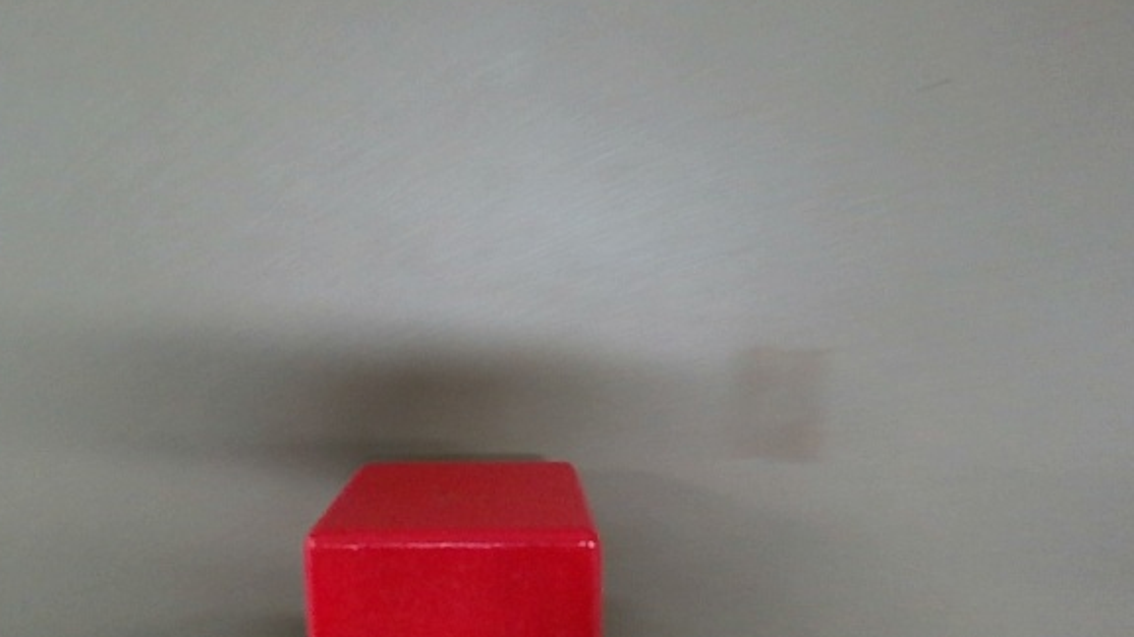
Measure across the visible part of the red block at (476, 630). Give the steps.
True span ≈ 5.0 cm
Edge pixels: (309, 630), (600, 630)
Span in pixels = 600 - 309 = 291 px
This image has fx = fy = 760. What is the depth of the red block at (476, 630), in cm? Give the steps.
Depth = focal length * true span / span in pixels = 760 * 5.0 / 291 = 13.1 cm
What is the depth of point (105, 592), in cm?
18.4
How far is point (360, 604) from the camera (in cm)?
12.9
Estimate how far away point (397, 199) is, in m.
0.175
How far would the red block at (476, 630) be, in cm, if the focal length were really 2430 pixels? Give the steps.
Depth = focal length * true span / span in pixels = 2430 * 5.0 / 291 = 41.8 cm
